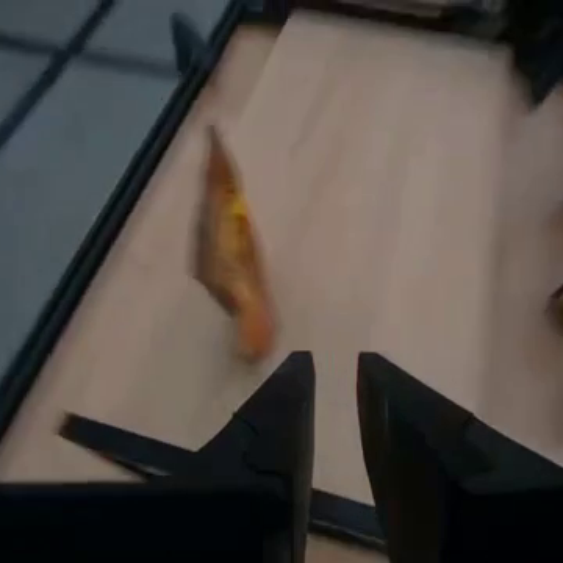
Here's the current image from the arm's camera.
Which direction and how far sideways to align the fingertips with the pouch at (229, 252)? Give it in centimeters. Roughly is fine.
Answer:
Best guess: 4cm left.
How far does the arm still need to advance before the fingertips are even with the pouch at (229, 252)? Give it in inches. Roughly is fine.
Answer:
About 5in.
